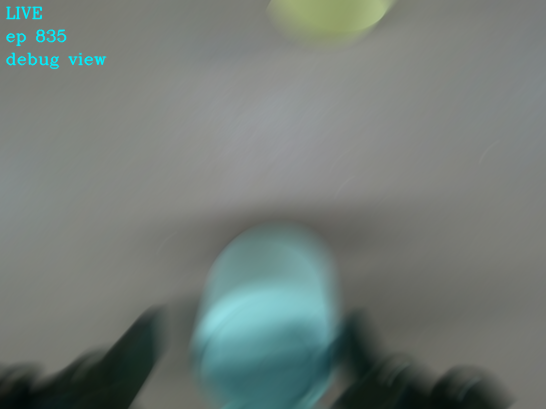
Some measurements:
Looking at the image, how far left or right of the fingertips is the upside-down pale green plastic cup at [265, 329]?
Approximately 0.7 centimetres to the right.
